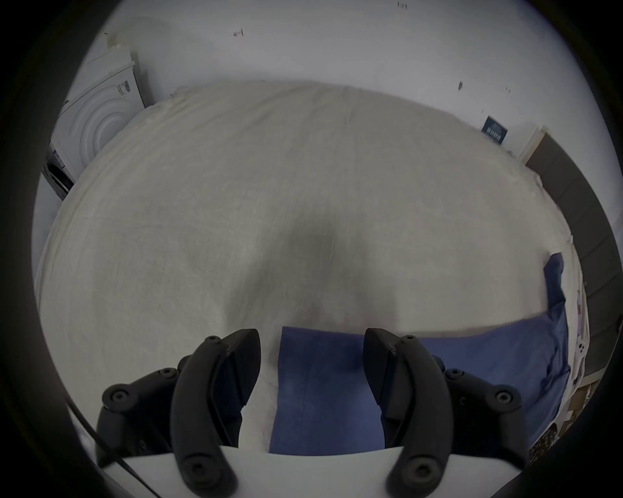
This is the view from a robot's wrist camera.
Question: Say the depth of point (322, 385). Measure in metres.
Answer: 0.101 m

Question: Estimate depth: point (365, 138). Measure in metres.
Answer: 0.249 m

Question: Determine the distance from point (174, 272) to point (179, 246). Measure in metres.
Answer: 0.027 m

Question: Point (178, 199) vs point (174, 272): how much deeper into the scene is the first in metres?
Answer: 0.038 m

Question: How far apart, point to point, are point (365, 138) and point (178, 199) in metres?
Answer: 0.276 m

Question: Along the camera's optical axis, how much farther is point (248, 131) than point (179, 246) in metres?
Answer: 0.099 m

